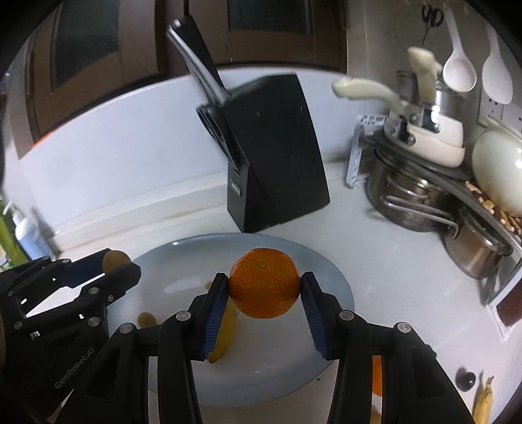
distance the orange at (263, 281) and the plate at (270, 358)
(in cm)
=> 12
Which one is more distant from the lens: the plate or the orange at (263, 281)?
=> plate
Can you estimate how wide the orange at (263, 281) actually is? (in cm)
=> 4
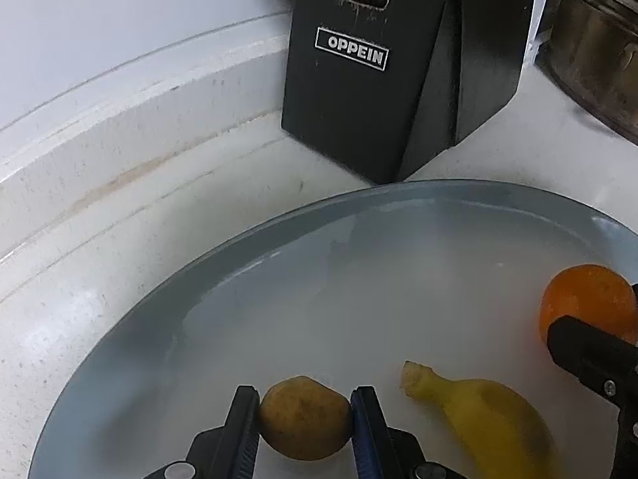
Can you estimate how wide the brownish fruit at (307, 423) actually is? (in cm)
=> 3
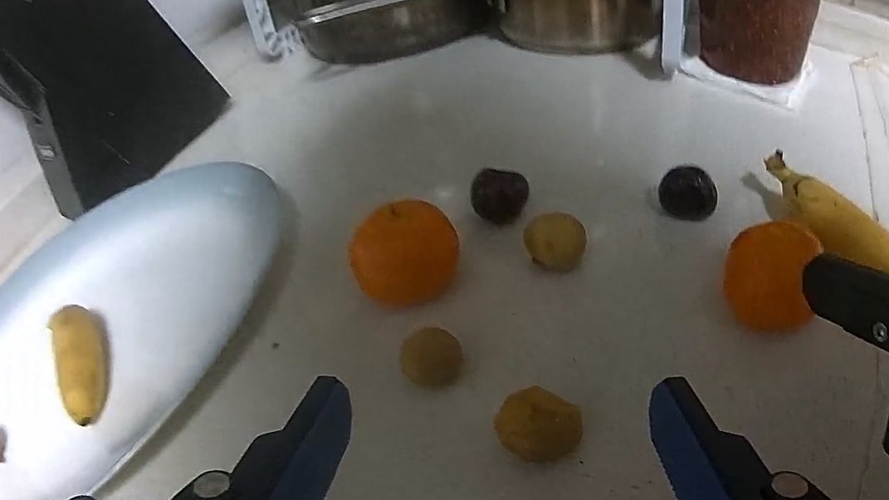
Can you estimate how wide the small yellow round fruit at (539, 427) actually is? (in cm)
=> 3
